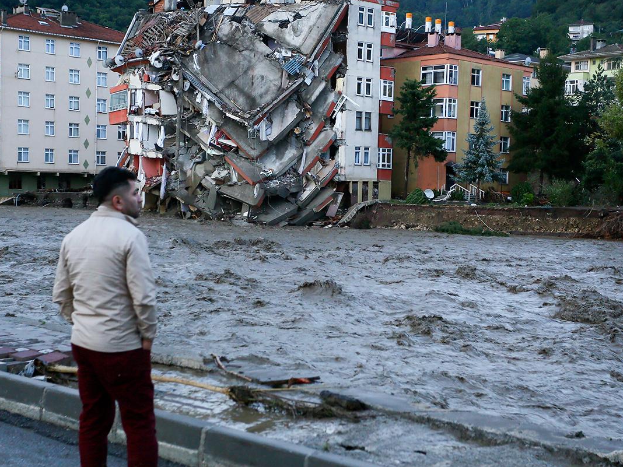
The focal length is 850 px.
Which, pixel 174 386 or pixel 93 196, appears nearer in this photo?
pixel 93 196

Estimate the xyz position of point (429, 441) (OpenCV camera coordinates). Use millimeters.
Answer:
(944, 1672, 6796)

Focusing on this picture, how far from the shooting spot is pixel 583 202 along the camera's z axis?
52.7 m

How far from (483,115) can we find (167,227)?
79.1 feet

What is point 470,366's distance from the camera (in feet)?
37.0

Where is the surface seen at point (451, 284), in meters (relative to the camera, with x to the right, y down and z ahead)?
(3.58, 1.30, 21.66)

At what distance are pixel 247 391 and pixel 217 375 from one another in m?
1.25

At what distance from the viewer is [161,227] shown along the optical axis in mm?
46736

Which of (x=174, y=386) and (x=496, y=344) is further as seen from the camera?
(x=496, y=344)

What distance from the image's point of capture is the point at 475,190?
59255 millimetres

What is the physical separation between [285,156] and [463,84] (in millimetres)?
16881

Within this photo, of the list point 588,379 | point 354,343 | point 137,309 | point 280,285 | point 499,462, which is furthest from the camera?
point 280,285

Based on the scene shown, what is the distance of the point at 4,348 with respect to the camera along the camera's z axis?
960cm

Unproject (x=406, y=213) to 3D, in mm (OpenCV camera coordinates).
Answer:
(5574, -1167, 49773)

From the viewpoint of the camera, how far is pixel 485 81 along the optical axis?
212ft

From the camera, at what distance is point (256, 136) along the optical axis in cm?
5329

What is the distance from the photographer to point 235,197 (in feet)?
178

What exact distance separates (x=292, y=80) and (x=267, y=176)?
6276 millimetres

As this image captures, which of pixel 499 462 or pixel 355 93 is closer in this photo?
pixel 499 462

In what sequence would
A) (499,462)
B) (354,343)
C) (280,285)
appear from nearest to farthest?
(499,462) → (354,343) → (280,285)

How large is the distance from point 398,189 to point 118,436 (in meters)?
57.9

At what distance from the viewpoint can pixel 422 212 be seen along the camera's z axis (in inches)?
1928

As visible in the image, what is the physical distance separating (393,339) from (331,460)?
24.5 feet
